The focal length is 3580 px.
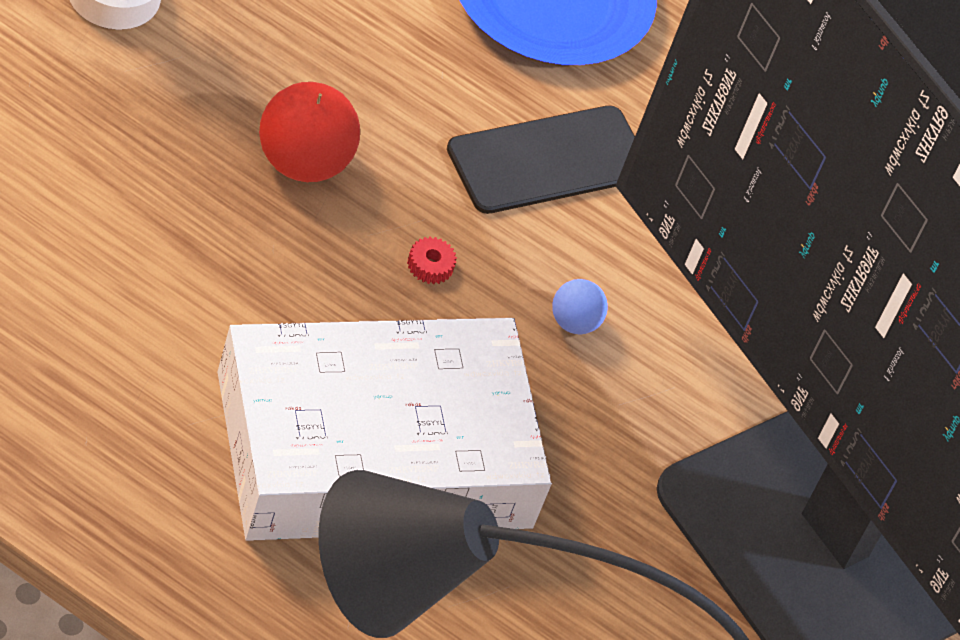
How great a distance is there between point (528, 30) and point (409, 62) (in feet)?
0.361

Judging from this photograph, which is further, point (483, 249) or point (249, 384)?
point (483, 249)

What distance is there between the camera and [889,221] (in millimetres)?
2473

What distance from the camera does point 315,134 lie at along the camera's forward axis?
2763mm

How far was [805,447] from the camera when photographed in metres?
2.758

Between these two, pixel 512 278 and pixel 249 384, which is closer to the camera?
pixel 249 384

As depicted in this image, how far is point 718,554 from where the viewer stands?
2682 millimetres

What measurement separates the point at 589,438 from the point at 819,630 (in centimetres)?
23.0

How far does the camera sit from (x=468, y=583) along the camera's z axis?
263.2cm

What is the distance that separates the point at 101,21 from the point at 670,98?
0.494 m

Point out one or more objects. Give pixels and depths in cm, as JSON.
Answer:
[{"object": "gear", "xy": [429, 267], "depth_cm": 277.9}, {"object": "ball", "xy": [579, 306], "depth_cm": 275.5}]

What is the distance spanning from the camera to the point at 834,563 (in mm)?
2700

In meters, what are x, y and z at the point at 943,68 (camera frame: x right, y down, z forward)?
(0.441, -0.239, 3.406)

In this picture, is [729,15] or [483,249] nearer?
[729,15]

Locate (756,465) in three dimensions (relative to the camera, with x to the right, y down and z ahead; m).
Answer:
(0.211, 0.111, 2.738)

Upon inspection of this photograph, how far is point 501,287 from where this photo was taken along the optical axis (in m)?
2.799

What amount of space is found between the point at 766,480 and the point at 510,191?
0.318 metres

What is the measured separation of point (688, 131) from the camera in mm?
2645
